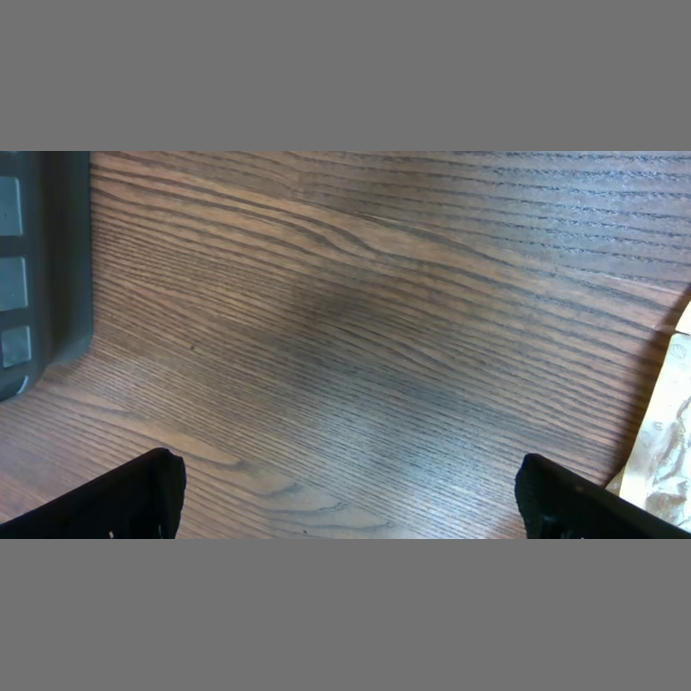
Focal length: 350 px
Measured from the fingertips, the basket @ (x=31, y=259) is 19.6 cm away.
